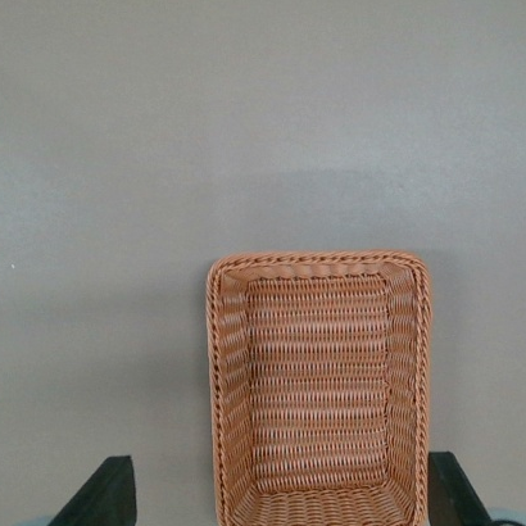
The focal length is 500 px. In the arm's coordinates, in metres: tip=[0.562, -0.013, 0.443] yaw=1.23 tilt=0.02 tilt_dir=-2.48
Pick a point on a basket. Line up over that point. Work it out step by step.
Basket: at (318, 334)
Going straight down, the gripper lands at: (309, 294)
Offset right in the picture: about 0.011 m
Offset up in the picture: about -0.049 m
Picture right, in the arm's axes = (cos(yaw), sin(yaw)) = (cos(1.23), sin(1.23)) = (0.334, 0.942)
Picture up, in the arm's axes = (-sin(yaw), cos(yaw)) = (-0.942, 0.334)
Move = offset right * picture right + offset up * picture up = 0.011 * (0.334, 0.942) + (-0.049) * (-0.942, 0.334) = (0.050, -0.006) m
New position = tip + move = (0.562, -0.013) + (0.050, -0.006) = (0.612, -0.019) m
Distance to move = sqrt(0.050^2 + (-0.006)^2) = 0.050 m
Lined up already (within 0.02 m)? 0.050 >= 0.02, so no
